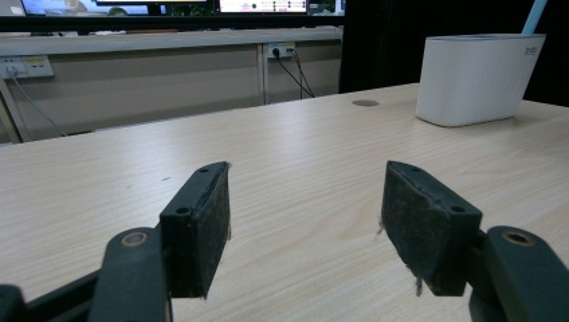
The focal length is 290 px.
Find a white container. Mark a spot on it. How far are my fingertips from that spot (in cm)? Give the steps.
Where the fingertips would meet: at (309, 180), depth ≈ 11.4 cm
White container: at (477, 70), depth ≈ 36.1 cm
Forward = object depth − fingertip depth = 36.1 − 11.4 = 24.7 cm
Right of the fingertips ≈ 23.1 cm
Down from the fingertips ≈ -12.1 cm
Total distance = √(forward² + right² + down²) = √(24.7² + 23.1² + (-12.1)²) = 35.9 cm
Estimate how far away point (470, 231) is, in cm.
6.8
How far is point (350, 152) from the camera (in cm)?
32.7
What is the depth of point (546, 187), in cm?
25.5
